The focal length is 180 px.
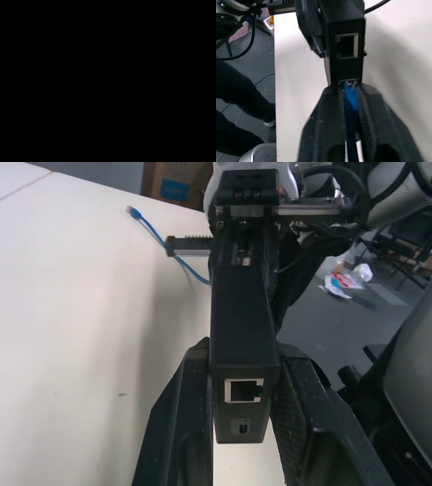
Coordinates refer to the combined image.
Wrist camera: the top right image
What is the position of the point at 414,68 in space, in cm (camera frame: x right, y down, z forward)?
(11.5, -1.6, 22.9)

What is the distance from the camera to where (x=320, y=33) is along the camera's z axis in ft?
0.337

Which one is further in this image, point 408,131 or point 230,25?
point 230,25

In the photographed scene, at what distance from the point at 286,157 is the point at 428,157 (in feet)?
0.513

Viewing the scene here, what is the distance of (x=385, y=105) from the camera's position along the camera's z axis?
0.071m

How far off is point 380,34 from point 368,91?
0.236 m

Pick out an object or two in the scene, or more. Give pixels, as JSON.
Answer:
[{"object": "blue Ethernet cable", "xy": [350, 99]}]

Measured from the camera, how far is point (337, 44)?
9.1 centimetres

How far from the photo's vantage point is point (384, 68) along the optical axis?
0.245m

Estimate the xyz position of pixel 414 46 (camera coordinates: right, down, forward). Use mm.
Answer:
(126, -49, 251)

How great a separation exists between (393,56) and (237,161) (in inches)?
14.78

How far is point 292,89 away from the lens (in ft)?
0.966

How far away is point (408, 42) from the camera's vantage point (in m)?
0.258

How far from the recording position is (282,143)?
244mm

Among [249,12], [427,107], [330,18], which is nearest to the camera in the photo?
[330,18]

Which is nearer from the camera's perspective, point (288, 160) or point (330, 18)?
point (330, 18)

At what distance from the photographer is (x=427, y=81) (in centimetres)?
21.3

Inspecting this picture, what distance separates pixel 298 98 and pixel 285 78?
0.057 m
